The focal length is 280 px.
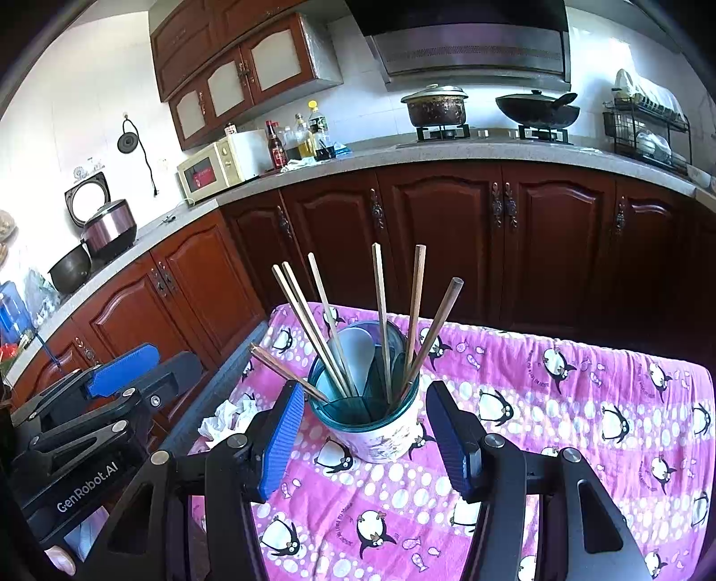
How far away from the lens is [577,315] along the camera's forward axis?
815 mm

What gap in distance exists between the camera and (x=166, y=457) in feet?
0.208

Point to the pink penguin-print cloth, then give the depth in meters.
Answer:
[582,402], 0.274 meters

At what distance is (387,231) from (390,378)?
0.738 m

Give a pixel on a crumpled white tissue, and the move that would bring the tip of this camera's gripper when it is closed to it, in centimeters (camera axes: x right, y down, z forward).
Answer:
[224,418], offset (-22.1, 12.6, 25.6)

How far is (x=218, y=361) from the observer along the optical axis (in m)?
1.227

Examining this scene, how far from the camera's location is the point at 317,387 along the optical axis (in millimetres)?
299

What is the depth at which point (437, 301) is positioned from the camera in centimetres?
104.8

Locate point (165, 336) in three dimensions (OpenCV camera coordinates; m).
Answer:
(-0.820, 0.078, 0.947)

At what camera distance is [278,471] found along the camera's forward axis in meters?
0.079

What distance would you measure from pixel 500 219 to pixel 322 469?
2.705 feet

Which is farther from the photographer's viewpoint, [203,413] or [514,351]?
[203,413]

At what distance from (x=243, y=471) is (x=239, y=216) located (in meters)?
1.286

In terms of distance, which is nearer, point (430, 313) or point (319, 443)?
point (319, 443)

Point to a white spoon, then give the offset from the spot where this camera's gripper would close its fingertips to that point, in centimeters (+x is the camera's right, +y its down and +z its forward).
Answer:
(356, 353), offset (-0.6, 0.6, 19.4)

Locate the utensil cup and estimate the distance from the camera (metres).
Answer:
[376, 429], 0.241 metres

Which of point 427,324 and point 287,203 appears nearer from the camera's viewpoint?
point 427,324

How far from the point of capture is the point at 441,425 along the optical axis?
9.8cm

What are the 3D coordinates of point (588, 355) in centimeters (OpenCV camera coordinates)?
(32.0, 5.3, 28.8)

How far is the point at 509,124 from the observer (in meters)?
0.904

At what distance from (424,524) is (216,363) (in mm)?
1259
